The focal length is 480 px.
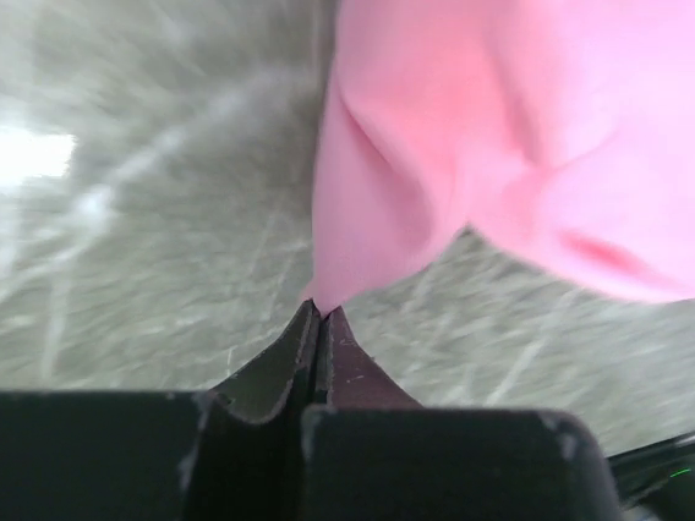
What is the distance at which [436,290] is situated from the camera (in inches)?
9.72

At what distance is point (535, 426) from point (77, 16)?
0.164 meters

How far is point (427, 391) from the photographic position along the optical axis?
0.945 ft

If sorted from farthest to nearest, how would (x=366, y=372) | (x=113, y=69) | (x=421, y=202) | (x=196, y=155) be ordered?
1. (x=421, y=202)
2. (x=196, y=155)
3. (x=113, y=69)
4. (x=366, y=372)

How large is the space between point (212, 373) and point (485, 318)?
150 millimetres

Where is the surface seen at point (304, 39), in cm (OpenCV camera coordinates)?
(-1.5, -7.6, 16.4)

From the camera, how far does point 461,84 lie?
0.627 ft

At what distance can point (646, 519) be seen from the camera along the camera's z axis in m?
0.486

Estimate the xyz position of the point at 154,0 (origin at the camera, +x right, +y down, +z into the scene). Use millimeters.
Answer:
(-59, -79, 143)

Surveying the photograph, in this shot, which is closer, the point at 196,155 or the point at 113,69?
the point at 113,69

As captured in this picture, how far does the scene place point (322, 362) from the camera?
0.100 m

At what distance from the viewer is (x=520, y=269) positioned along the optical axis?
0.261 m

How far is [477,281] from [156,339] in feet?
0.527

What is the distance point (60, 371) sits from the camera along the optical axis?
0.646ft

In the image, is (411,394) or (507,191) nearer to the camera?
(507,191)

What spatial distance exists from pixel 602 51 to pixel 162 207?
0.194 m

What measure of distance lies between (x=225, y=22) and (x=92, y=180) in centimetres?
7.0

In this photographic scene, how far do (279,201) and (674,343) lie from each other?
33.6 centimetres

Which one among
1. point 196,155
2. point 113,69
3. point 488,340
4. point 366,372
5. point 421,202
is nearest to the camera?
point 366,372

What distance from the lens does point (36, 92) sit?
145mm

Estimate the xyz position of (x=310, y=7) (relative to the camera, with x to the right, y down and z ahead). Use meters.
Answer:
(-0.013, -0.085, 0.159)

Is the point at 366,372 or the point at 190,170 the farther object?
the point at 190,170

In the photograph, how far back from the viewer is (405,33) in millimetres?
174
